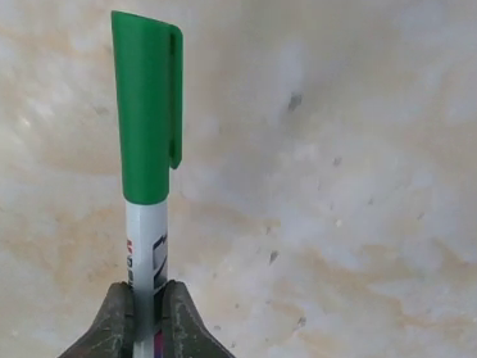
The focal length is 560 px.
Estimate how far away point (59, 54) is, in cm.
18.7
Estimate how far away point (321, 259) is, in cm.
20.3
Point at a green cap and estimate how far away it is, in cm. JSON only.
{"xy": [146, 40], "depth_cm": 11.0}
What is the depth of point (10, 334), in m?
0.228
